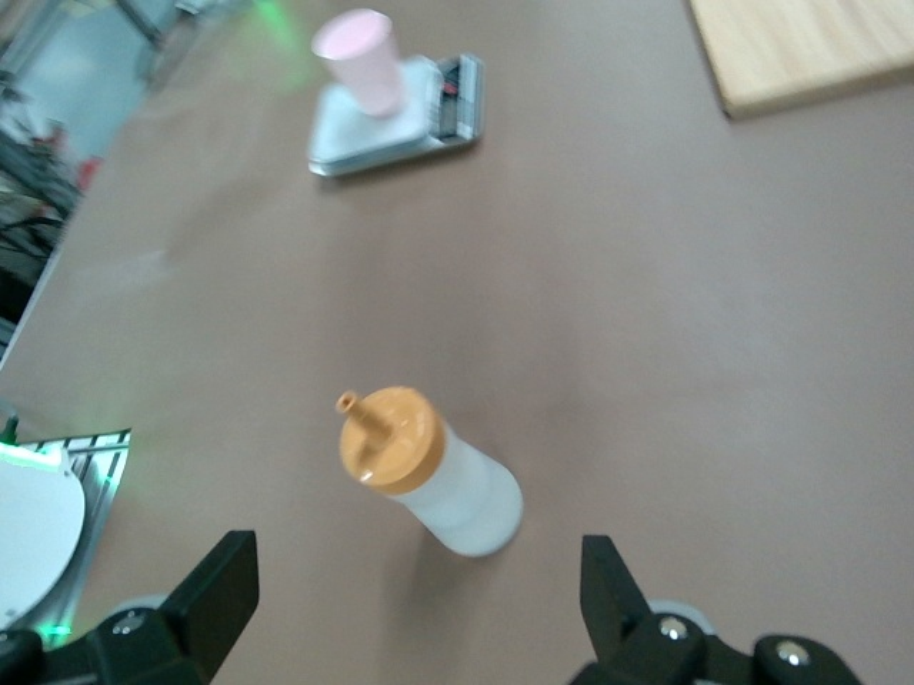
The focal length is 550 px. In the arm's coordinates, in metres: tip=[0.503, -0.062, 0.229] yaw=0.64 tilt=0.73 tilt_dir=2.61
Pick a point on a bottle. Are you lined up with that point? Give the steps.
Bottle: pixel (436, 478)
Spot straight below the gripper: (563, 614)
Offset right in the image ≈ -0.037 m
Offset up in the image ≈ 0.055 m
Image right, in the arm's axes = (cos(yaw), sin(yaw)) = (cos(0.64), sin(0.64)) = (0.802, 0.597)
Image up, in the arm's axes = (-sin(yaw), cos(yaw)) = (-0.597, 0.802)
Move = offset right × image right + offset up × image up = -0.037 × (0.802, 0.597) + 0.055 × (-0.597, 0.802) = (-0.063, 0.022) m
Target = tip + move = (0.503, -0.062) + (-0.063, 0.022) = (0.440, -0.040) m
Length of the move = √((-0.063)² + 0.022²) = 0.067 m
Lined up (within 0.02 m)? 0.067 ≥ 0.02, so no
